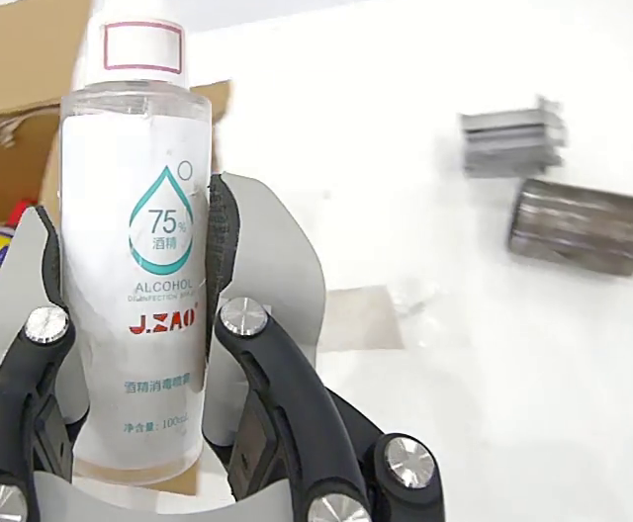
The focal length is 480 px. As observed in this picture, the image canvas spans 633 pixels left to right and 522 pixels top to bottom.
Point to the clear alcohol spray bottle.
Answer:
[137, 135]

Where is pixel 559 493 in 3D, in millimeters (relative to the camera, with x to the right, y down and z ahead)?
(137, 135, 326)

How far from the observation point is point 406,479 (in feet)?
0.27

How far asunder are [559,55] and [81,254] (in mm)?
464

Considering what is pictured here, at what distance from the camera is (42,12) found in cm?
32.0

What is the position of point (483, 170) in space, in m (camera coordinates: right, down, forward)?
(0.123, -0.068, 0.399)

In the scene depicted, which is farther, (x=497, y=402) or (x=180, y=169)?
(x=497, y=402)

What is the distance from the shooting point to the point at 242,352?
0.08 metres

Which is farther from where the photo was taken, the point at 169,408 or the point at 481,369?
the point at 481,369

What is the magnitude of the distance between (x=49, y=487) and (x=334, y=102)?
44.0 centimetres

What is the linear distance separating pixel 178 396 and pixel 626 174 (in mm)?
393

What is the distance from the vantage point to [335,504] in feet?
0.22

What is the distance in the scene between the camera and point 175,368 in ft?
0.36

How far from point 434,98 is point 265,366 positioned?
1.348ft

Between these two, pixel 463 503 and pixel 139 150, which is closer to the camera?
pixel 139 150

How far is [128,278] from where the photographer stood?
0.322 ft

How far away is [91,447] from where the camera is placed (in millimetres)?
106

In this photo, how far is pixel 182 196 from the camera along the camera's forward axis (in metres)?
0.10
